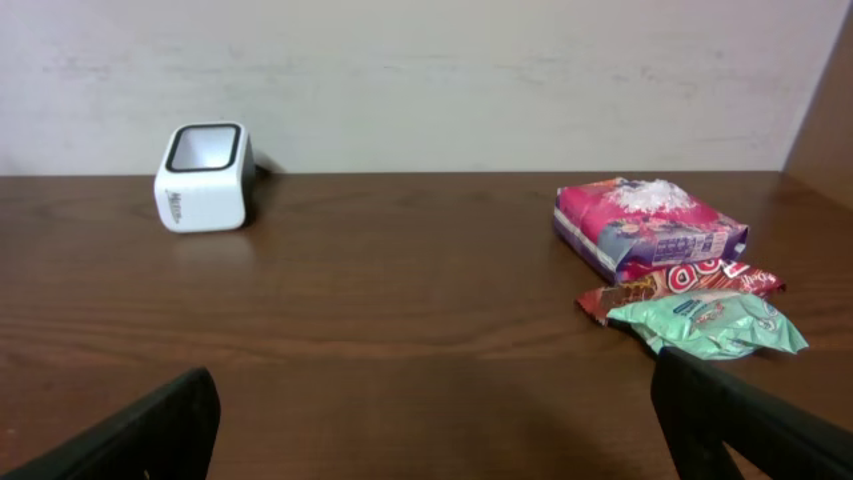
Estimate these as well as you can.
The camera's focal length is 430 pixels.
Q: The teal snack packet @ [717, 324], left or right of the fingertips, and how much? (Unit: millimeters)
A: right 210
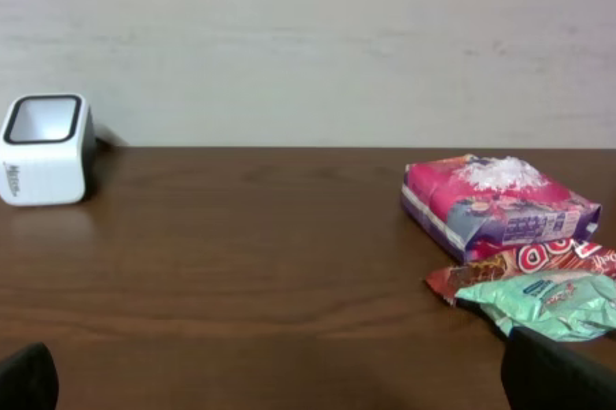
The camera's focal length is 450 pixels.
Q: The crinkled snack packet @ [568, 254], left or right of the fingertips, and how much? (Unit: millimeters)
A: right 251
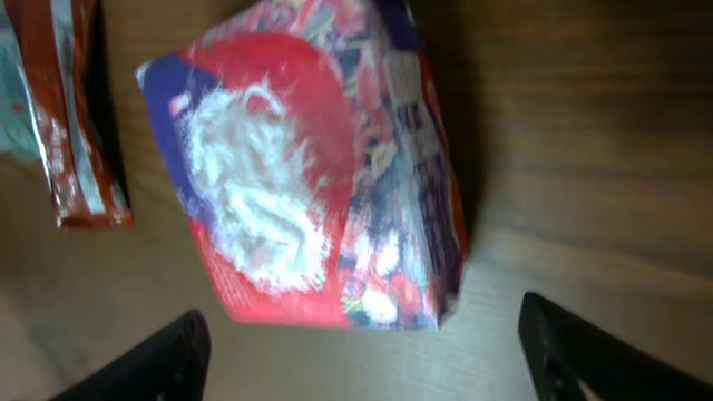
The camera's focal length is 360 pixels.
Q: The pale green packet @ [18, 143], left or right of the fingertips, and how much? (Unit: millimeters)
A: left 233
